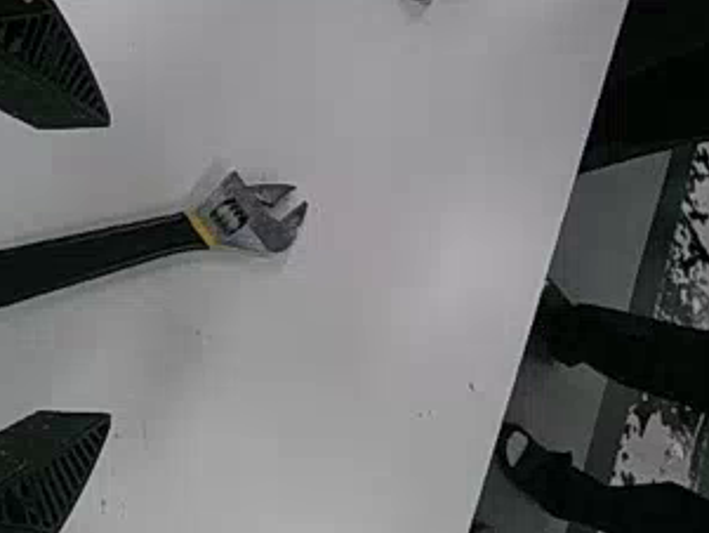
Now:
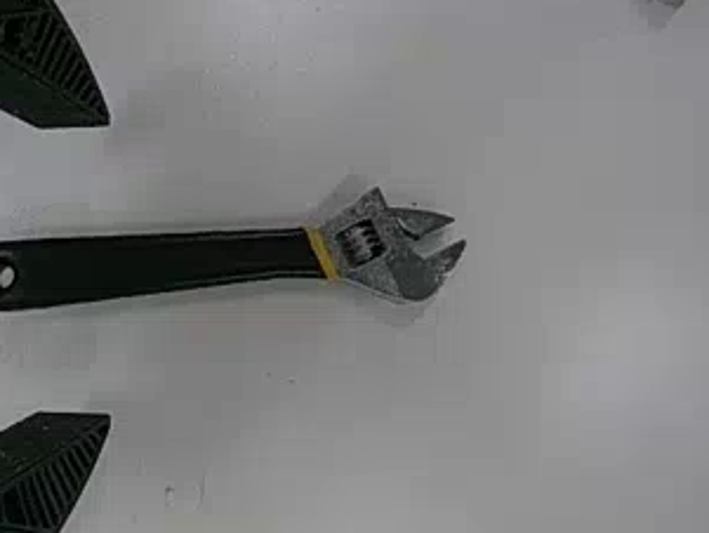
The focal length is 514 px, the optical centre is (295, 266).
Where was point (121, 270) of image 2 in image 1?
[40, 271]
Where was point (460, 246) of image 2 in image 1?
[303, 206]
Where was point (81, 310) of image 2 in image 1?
[9, 311]
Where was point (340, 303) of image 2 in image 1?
[222, 265]
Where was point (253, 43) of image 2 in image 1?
[110, 65]
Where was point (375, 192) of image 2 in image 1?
[233, 175]
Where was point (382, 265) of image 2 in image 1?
[249, 230]
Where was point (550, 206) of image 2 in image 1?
[363, 166]
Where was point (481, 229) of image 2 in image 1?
[317, 192]
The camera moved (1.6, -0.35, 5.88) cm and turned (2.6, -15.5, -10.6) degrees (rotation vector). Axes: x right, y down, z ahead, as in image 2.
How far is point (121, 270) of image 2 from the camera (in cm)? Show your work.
Same point in image 1: (40, 271)
Lens distortion: small
With the camera's turn undone = (40, 271) rotated by (-2.6, 15.5, 10.6) degrees = (197, 262)
Disparity in x = 197 - 121 = 76 px
Pixels from centre = 197 - 295 = -98 px
Depth = (focal length * move right - pixels from centre * move ahead) / disparity = (514 * 1.6 - (-98) * 5.88) / 76 = (822.4 - (-576.24)) / 76 = 1398.64 / 76 = 18.4 cm
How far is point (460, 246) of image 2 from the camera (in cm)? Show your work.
Same point in image 1: (303, 206)
Lens distortion: small
With the camera's turn undone = (303, 206) rotated by (-2.6, 15.5, 10.6) degrees = (454, 243)
Disparity in x = 454 - 460 = -6 px, too small to triangulate
Depth by eye ~ 21.6 cm
